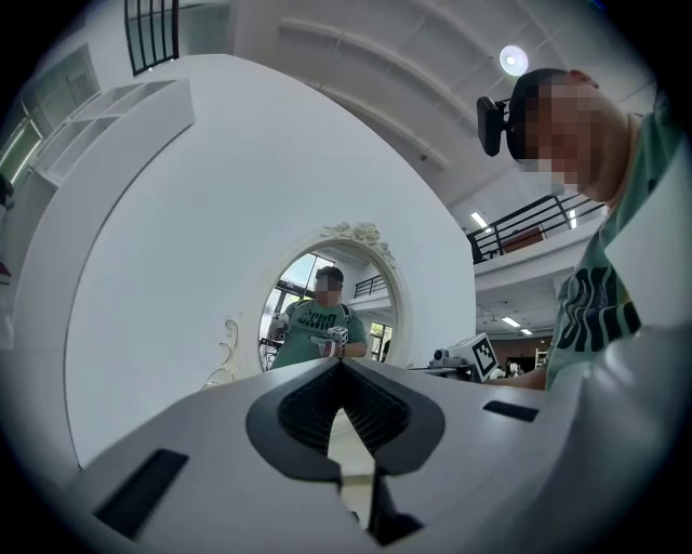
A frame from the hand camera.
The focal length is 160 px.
| viewer distance to the point at <253, 246> | 16.7 inches |
| camera range to the point at <456, 165> | 140.3 inches |
| the point at <362, 226> farther than the point at <268, 282> by | 6.0 inches |
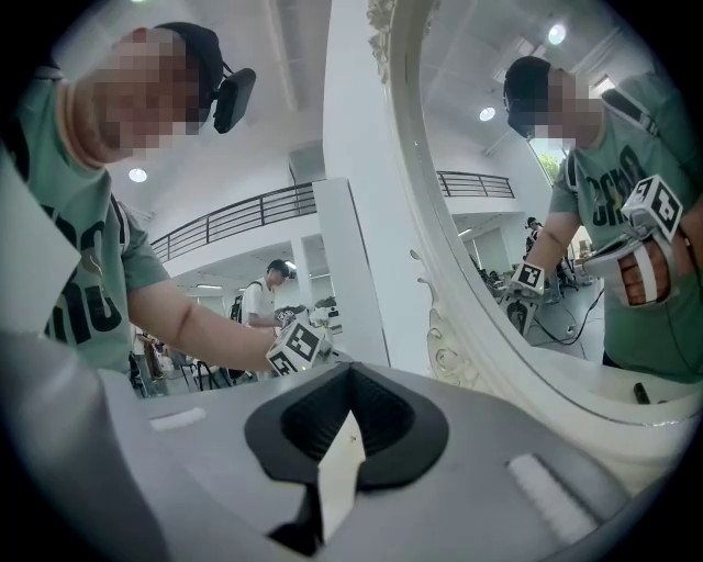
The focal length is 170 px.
| viewer distance to the point at <264, 242> | 121.3 inches |
| camera range to the point at <305, 137> | 128.0 inches |
| the point at <375, 279> farther than the point at <468, 369> by | 28.3 inches |
